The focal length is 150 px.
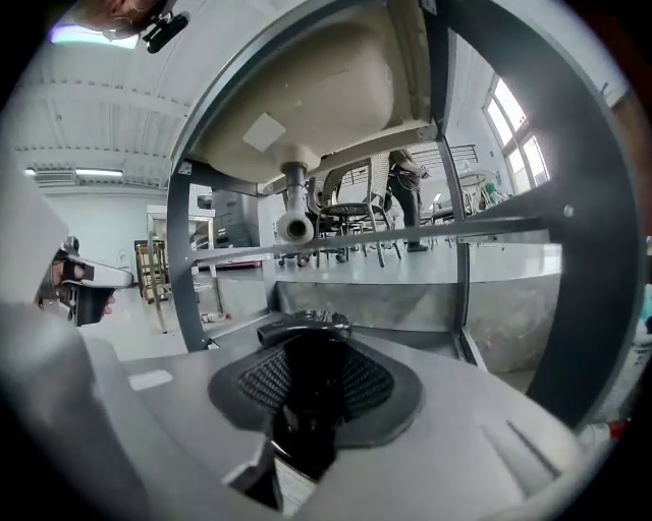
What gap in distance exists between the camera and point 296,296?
0.59m

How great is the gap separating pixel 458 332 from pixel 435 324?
0.07 metres

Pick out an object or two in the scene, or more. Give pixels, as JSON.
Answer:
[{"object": "white sink basin", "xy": [316, 92]}]

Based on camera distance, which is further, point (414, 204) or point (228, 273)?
point (414, 204)

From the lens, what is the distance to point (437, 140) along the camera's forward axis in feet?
0.92

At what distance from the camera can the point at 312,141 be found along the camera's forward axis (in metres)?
0.28

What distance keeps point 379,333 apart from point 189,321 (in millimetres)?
546

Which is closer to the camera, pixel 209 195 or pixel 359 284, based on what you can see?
pixel 359 284

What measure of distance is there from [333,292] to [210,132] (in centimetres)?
53.8

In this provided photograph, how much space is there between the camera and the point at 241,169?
35.4 cm

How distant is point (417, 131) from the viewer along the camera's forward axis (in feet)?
0.96

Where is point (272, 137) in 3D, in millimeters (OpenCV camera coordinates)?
(-99, -235, 249)

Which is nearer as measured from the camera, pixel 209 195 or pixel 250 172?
pixel 250 172

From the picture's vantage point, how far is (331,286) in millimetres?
507

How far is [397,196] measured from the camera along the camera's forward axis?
66.84 inches

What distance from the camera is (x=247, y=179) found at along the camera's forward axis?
41.8cm

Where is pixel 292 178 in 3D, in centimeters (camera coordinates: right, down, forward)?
(-6.3, -16.6, 29.9)

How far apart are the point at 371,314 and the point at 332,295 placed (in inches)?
5.52
